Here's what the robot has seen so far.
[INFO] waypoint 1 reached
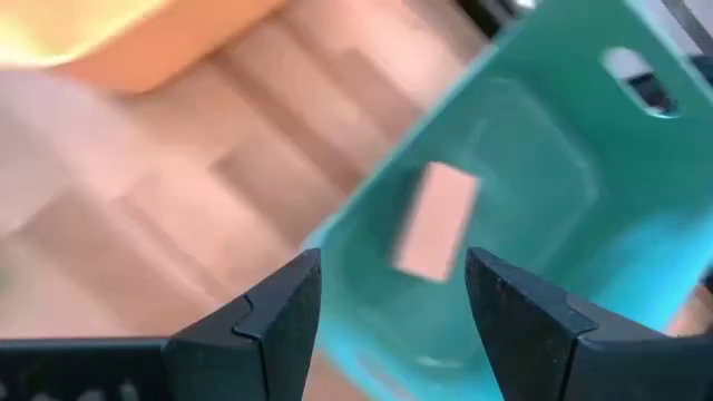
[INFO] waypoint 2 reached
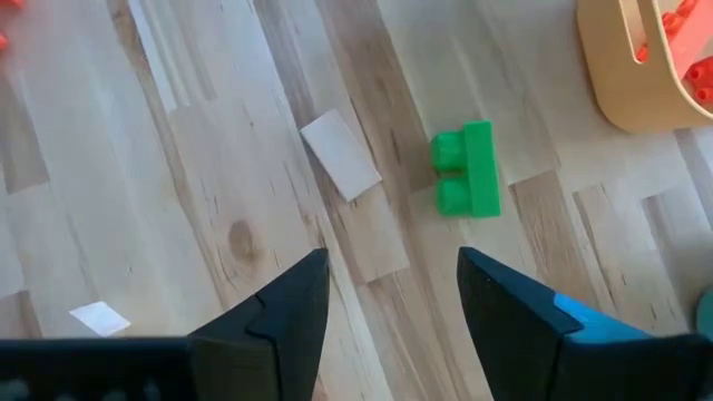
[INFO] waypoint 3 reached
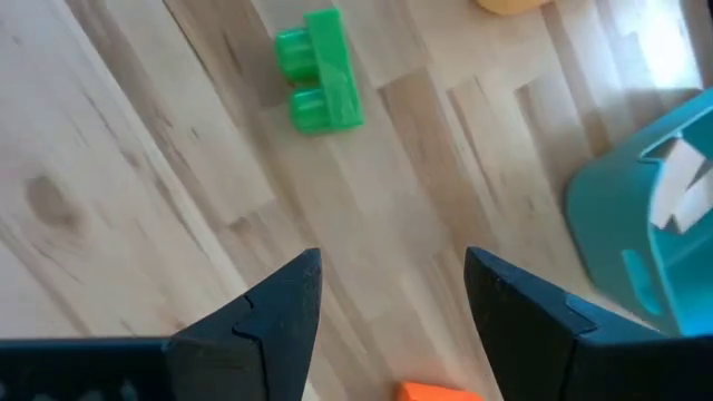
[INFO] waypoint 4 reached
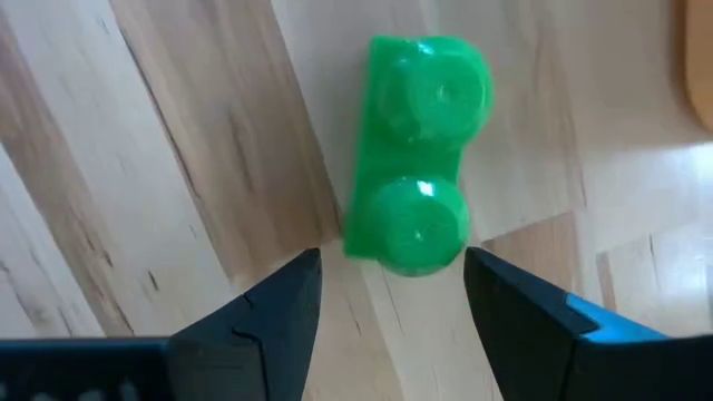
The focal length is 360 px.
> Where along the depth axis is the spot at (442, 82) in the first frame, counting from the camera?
23.2 centimeters
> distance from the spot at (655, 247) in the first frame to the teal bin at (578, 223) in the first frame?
4.9 centimeters
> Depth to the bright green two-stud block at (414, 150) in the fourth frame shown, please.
10.2 centimeters
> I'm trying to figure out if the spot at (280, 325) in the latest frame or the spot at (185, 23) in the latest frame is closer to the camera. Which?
The spot at (280, 325) in the latest frame
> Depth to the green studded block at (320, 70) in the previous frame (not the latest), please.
19.5 centimeters
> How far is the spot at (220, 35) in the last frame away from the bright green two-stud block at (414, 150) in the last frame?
6.8 centimeters
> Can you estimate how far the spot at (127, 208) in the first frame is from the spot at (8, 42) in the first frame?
9.3 centimeters
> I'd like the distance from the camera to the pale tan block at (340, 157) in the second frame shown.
25.3 centimeters
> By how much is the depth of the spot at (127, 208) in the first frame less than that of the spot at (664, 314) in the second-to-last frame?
3.0 centimeters
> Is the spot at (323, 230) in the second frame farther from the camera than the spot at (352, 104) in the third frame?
Yes
